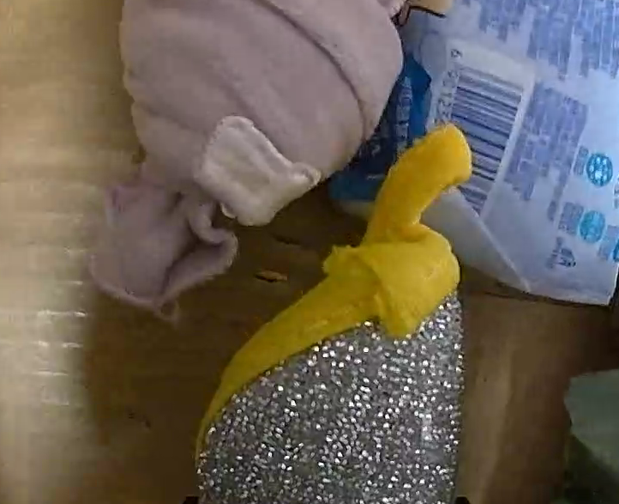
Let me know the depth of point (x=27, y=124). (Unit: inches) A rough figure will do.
4 inches, roughly.
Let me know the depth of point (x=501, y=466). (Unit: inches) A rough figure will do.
5 inches, roughly.
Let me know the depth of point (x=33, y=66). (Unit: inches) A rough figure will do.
4 inches, roughly.
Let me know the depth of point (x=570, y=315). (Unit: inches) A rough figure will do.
5 inches, roughly.
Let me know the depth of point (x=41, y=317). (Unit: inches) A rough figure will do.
4 inches, roughly.
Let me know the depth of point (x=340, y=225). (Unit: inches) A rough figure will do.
4 inches, roughly.
